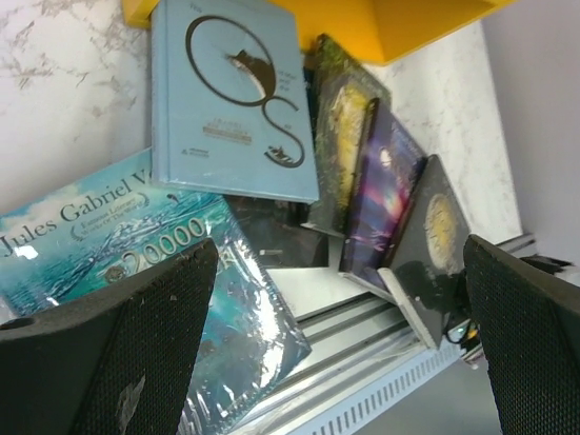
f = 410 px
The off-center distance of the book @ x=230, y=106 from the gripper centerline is 9.3 cm to the left.
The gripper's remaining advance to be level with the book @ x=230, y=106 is 19.9 cm.
